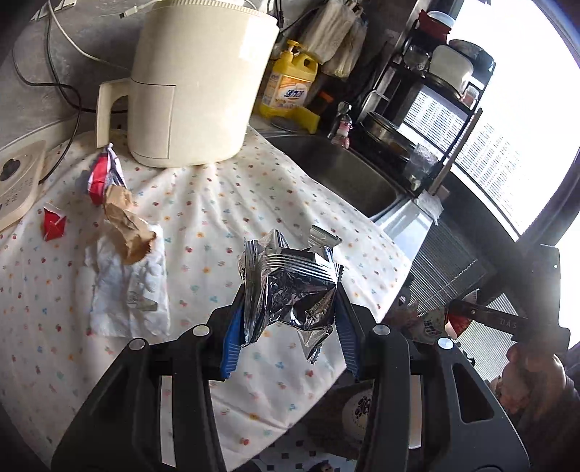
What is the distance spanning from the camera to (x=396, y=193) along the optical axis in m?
0.549

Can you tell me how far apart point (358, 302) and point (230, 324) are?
0.202 m

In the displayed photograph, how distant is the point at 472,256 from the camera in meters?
0.673

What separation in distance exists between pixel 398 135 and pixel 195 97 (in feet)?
1.880

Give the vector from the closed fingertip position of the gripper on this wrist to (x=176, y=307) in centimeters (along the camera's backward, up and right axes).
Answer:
(-4.8, -3.4, -10.4)

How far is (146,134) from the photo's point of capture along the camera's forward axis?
23.9 centimetres

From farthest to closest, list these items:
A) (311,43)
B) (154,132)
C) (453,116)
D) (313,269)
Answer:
1. (453,116)
2. (311,43)
3. (154,132)
4. (313,269)

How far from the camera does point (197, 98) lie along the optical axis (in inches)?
9.15

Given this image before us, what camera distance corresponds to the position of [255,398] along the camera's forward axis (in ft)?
0.482

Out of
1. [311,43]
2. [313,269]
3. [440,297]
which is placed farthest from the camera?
[440,297]

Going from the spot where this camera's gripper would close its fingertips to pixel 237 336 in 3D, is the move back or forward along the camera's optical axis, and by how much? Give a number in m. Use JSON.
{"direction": "back", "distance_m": 0.048}

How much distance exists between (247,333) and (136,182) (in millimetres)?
284

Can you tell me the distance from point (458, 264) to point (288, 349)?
0.888 meters

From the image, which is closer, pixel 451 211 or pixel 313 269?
pixel 313 269

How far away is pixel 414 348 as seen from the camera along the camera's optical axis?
6.5 cm

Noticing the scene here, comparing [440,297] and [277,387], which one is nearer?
[277,387]

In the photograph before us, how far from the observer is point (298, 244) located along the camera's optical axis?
284 mm

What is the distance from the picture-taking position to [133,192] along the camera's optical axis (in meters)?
0.242

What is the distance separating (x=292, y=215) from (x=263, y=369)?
0.672 ft

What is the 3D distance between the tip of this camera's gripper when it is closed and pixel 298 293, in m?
0.027

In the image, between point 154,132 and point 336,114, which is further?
point 336,114

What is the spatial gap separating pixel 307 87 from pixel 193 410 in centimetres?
71.8

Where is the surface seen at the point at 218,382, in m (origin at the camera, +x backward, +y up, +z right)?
(-0.147, -0.123, -0.058)

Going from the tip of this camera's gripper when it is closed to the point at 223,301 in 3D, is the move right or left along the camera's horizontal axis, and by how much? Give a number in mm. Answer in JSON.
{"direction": "left", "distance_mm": 64}

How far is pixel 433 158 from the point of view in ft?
1.690

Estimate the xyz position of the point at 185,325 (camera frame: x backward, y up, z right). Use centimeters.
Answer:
(-17.1, -8.3, -9.2)

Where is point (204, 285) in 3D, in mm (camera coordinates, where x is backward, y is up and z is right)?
(-205, -52, -84)
